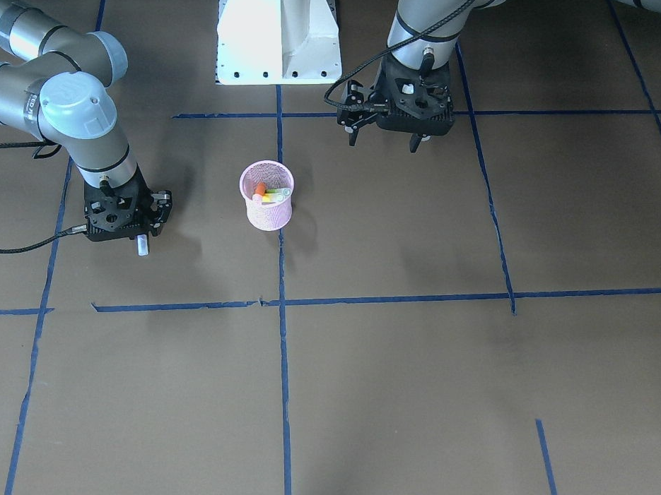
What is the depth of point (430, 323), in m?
0.834
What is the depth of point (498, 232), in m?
0.911
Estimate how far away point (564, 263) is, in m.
0.885
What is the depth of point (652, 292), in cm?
87.8
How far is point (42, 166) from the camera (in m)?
0.924
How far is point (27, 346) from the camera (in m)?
0.785
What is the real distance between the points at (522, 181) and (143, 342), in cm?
76.5
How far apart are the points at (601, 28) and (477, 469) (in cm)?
102.6
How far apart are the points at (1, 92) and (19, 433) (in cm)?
49.4
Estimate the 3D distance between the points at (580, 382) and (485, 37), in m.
0.771
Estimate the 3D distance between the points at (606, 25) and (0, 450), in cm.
147.3
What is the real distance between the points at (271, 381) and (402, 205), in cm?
40.2
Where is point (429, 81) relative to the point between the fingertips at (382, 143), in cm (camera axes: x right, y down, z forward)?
2.9, -3.4, -17.3
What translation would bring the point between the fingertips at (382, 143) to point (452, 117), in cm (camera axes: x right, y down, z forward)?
5.4, 0.7, -17.4
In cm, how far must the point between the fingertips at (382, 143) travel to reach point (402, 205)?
22.4
